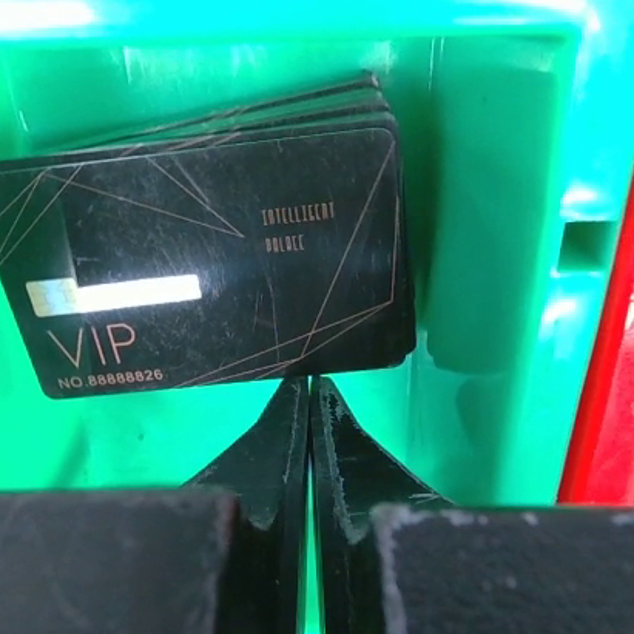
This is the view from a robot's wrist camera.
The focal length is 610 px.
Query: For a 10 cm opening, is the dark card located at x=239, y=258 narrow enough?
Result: yep
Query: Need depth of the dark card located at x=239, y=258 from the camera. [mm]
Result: 123 mm
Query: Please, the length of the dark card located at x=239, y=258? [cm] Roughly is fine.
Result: 8 cm
